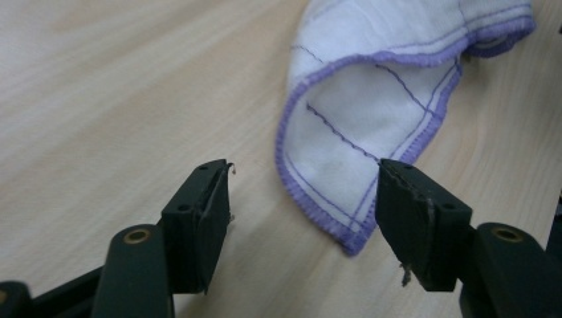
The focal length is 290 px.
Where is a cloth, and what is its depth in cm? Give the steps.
Location: (375, 70)
Edges: (301, 21), (437, 127)
Span in pixels = sqrt((437 - 301)^2 + (127 - 21)^2) = 172 px
Physical span: about 8.9 cm
Depth = focal length * physical span / span in pixels = 290 * 8.9 / 172 = 15.0 cm
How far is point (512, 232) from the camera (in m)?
0.06
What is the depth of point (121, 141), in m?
0.11
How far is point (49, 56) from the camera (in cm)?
12.5
